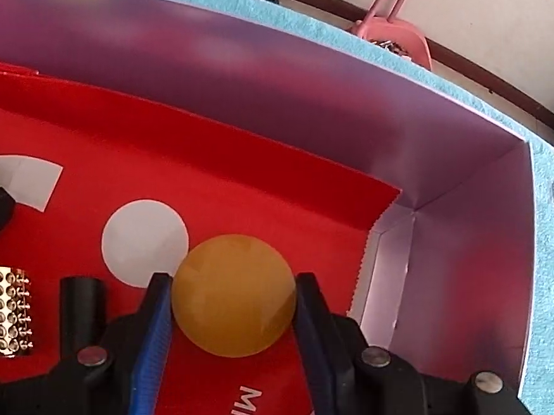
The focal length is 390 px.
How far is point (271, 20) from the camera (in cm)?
17.9
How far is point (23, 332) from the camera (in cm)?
10.7
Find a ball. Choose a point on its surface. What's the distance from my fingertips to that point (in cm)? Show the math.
Where the fingertips would meet: at (235, 292), depth ≈ 12.9 cm
Ball: at (234, 295), depth ≈ 10.6 cm
Ahead = object depth - fingertip depth = 10.6 - 12.9 = -2.3 cm
Right of the fingertips ≈ 0.0 cm
Down from the fingertips ≈ -0.6 cm
Total distance = √(ahead² + right² + down²) = √((-2.3)² + 0.0² + (-0.6)²) = 2.4 cm
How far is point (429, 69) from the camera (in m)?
1.03
